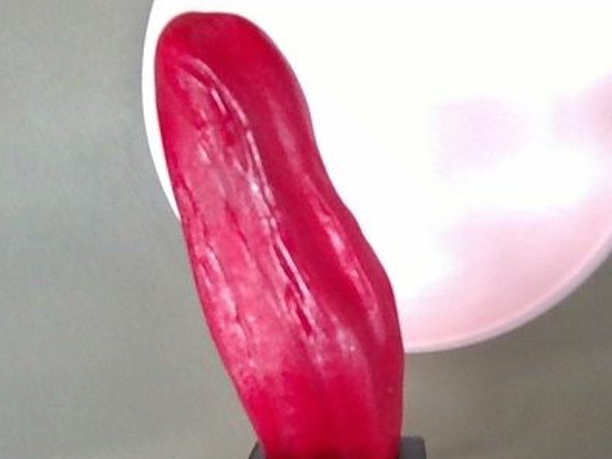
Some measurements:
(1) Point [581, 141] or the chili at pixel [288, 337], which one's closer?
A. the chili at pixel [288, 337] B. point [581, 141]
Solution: A
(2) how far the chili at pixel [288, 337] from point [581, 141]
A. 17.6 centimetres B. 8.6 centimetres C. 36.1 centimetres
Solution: A
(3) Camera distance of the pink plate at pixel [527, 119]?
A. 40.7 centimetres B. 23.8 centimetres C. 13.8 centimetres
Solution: B
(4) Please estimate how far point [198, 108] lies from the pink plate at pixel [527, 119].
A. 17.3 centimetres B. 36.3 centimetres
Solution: A
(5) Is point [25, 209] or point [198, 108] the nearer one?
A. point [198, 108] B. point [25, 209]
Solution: A
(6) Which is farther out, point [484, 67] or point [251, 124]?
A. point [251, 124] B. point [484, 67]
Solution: B
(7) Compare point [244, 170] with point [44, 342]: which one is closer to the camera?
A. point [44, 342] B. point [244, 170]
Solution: B
